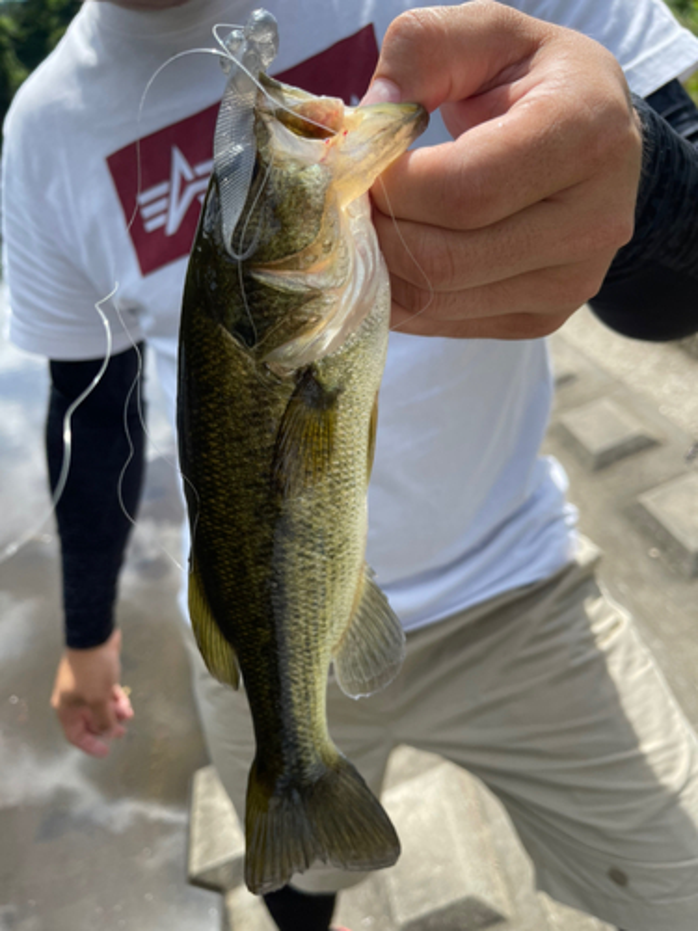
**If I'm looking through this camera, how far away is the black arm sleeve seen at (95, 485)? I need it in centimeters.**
93.6cm

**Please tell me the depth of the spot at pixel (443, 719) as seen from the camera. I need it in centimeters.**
86.0cm

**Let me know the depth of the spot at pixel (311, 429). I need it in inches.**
21.6in

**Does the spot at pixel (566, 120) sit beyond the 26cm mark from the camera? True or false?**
True

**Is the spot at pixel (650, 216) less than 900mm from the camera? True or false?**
True

